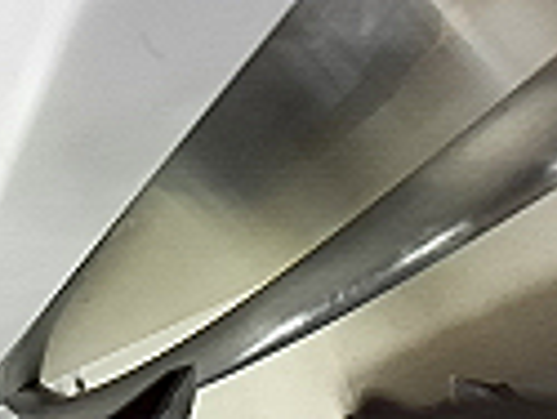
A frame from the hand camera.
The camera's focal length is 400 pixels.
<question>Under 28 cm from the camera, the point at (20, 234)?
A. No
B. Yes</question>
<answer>B</answer>
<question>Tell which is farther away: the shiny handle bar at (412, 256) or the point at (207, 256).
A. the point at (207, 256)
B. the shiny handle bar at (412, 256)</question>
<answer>A</answer>
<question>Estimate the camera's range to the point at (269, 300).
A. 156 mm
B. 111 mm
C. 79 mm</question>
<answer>A</answer>
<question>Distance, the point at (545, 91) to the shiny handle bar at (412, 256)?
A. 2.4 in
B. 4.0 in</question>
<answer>A</answer>
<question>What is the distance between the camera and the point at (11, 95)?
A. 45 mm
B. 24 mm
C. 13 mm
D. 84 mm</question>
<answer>D</answer>
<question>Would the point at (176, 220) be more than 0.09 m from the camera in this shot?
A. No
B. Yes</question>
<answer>B</answer>
